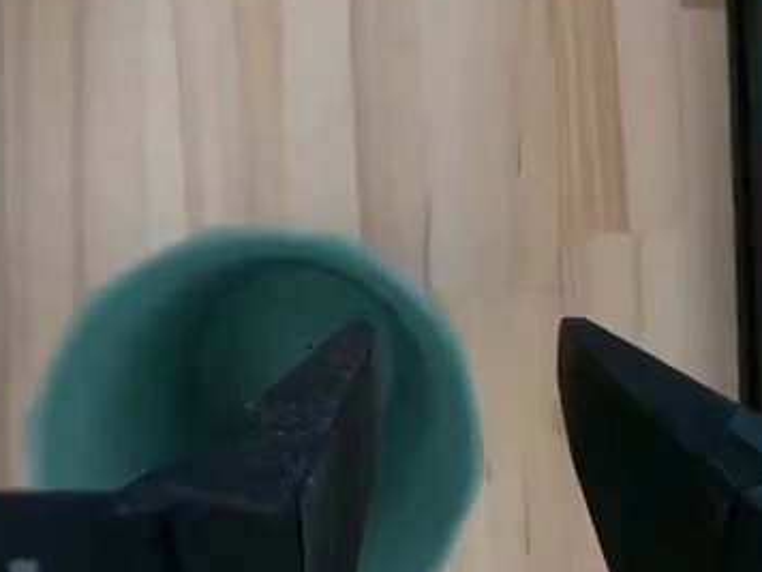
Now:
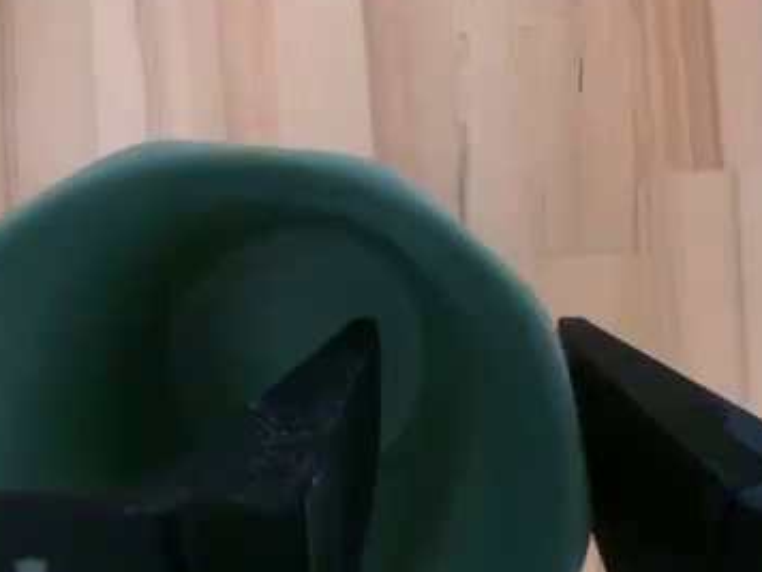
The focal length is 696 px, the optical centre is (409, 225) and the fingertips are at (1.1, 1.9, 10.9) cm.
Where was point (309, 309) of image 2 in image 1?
[309, 337]
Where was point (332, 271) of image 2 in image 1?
[327, 309]
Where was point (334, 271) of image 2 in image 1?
[328, 309]
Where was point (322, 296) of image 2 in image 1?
[318, 328]
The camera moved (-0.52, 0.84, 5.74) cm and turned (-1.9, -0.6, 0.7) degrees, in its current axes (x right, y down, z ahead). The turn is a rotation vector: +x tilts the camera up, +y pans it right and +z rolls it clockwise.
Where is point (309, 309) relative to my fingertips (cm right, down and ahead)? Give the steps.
Match in image 1: (309, 337)
Lens distortion: small
Without the rotation = (309, 337) rotated by (1.9, 0.6, -0.7) degrees = (318, 314)
Parallax in x = 318 - 309 = 9 px, too small to triangulate
Depth by eye ≈ 14.9 cm
Right of the camera = (x - centre x) · depth / focal length = (309 - 409) · 14.9 / 696 = -2.1 cm
Down from the camera = (y - centre y) · depth / focal length = (309 - 225) · 14.9 / 696 = 1.8 cm
Offset = (right, down, depth) - fingertips = (-2.1, 1.8, 14.9) - (1.1, 1.9, 10.9) = (-3.2, -0.1, 4.0) cm
Is that point where the fingertips would close? no
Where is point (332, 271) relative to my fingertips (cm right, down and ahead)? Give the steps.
Match in image 1: (327, 309)
Lens distortion: small
Without the rotation = (327, 309) rotated by (1.9, 0.6, -0.7) degrees = (336, 287)
Parallax in y = 287 - 271 = 16 px
Pixels from centre = 287 - 225 = 62 px
Depth = (focal length · move down - pixels from centre · move ahead) / parallax = (696 · 0.84 - 62 · 5.74) / 16 = (584.64 - 355.88) / 16 = 228.76 / 16 = 14.3 cm
Right of the camera = (x - centre x) · depth / focal length = (332 - 409) · 14.3 / 696 = -1.6 cm
Down from the camera = (y - centre y) · depth / focal length = (271 - 225) · 14.3 / 696 = 0.9 cm
Offset = (right, down, depth) - fingertips = (-1.6, 0.9, 14.3) - (1.1, 1.9, 10.9) = (-2.7, -1.0, 3.4) cm
Is that point where the fingertips would close? no
